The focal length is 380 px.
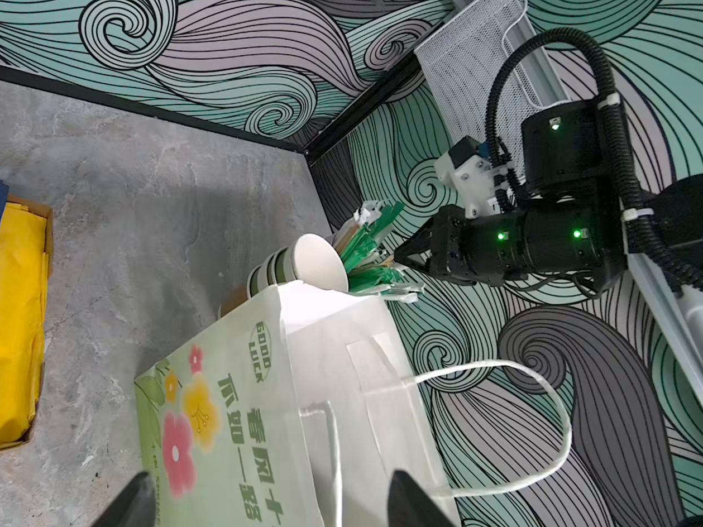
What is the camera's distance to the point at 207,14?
0.50 metres

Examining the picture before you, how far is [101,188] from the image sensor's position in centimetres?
42.8

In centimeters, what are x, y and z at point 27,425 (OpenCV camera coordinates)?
(-26.6, 12.5, 25.8)

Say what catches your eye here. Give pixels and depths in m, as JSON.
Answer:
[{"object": "paper bag", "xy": [325, 363], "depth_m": 0.345}]

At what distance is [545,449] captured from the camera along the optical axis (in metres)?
0.70

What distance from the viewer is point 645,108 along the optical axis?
24.37 inches

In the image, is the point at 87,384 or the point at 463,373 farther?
the point at 463,373

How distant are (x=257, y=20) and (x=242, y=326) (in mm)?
490

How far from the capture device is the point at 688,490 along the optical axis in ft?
2.00

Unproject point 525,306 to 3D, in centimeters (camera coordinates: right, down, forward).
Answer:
(27.8, 6.8, 70.4)

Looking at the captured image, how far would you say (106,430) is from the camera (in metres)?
0.34

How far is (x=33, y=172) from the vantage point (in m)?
0.37

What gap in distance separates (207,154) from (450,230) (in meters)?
0.42

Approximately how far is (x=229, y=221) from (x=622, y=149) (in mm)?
471

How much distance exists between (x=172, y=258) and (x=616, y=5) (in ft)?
2.33

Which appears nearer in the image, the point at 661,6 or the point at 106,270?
the point at 106,270

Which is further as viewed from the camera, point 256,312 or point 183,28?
point 183,28

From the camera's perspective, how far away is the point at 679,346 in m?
0.58
